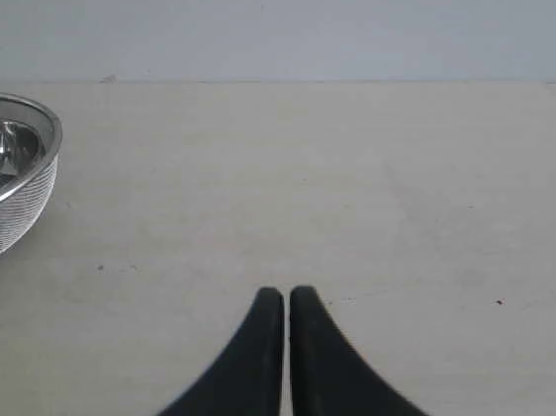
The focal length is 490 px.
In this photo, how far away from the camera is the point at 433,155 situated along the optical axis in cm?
49.7

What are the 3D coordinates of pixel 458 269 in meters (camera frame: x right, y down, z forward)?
(0.135, 0.046, 0.366)

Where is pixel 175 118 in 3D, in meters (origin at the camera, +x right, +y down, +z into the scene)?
(-0.119, -0.105, 0.569)

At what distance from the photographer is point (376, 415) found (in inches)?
2.64

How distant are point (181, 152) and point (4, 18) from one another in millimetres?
309

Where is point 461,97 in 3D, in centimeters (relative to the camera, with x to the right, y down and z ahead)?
(23.3, -14.1, 61.1)

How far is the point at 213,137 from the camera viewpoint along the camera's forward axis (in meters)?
0.53

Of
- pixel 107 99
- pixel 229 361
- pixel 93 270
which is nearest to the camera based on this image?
pixel 229 361

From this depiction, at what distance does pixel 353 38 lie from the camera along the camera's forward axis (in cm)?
61.3

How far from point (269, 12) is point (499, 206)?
1.168ft

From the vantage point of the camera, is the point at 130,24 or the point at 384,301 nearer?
the point at 384,301

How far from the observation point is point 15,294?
0.35m

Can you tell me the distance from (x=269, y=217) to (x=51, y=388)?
0.20 metres

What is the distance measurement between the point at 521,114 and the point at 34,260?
1.743 ft

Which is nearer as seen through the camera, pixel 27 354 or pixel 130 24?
pixel 27 354

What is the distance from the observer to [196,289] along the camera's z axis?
35.3cm

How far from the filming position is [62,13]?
1.965ft

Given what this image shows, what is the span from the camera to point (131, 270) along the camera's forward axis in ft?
1.21

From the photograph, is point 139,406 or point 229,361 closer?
point 229,361

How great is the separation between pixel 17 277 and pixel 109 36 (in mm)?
365

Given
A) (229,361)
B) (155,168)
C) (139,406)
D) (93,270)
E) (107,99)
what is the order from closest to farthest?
(229,361) < (139,406) < (93,270) < (155,168) < (107,99)

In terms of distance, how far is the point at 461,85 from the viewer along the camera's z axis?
640 mm

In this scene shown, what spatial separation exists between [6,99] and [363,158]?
0.34 m
